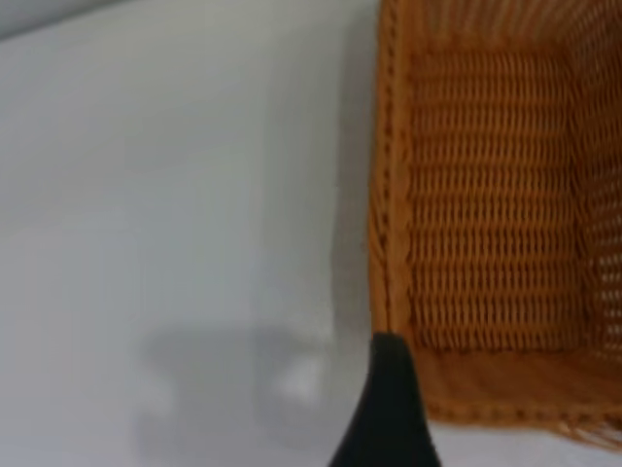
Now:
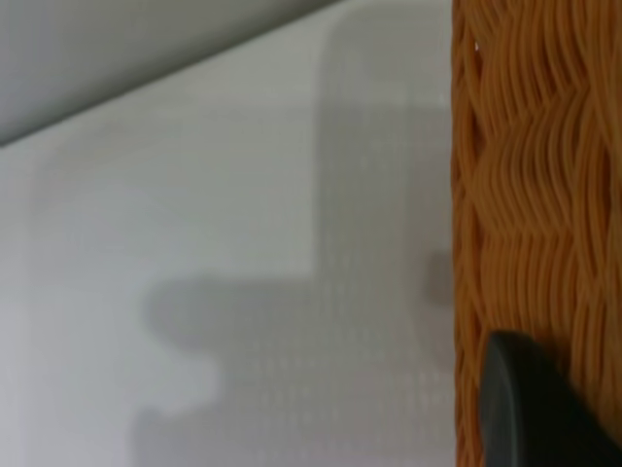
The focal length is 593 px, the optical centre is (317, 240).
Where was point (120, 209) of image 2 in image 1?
[91, 81]
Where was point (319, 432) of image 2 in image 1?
[218, 230]
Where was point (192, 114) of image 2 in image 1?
[143, 21]
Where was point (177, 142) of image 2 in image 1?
[132, 39]
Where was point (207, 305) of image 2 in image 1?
[147, 146]
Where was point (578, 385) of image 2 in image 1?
on the gripper
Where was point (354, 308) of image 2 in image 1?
[247, 155]
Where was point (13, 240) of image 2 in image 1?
[17, 97]
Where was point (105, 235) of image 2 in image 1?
[79, 98]
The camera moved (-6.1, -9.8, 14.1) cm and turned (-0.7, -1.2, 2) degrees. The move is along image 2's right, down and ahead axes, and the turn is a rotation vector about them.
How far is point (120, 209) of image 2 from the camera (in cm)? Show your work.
Same point in image 1: (91, 81)
Lens distortion: small
With the camera's turn undone = (91, 81) rotated by (0.7, 1.2, -2) degrees = (99, 82)
Shift in y = 82 − 209 = -127 px
Pixels from centre = 82 − 240 = -158 px
Depth = (focal length × move down − pixels from centre × move ahead) / shift = (593 × (-9.8) − (-158) × 14.1) / (-127) = (-5811.4 − (-2227.8)) / (-127) = -3583.6 / (-127) = 28.2 cm
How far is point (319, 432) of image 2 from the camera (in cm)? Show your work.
Same point in image 1: (218, 230)
Lens distortion: small
With the camera's turn undone = (218, 230) rotated by (0.7, 1.2, -2) degrees = (230, 226)
Shift in y = 226 − 432 = -206 px
Pixels from centre = 226 − 240 = -14 px
Depth = (focal length × move down − pixels from centre × move ahead) / shift = (593 × (-9.8) − (-14) × 14.1) / (-206) = (-5811.4 − (-197.4)) / (-206) = -5614 / (-206) = 27.3 cm
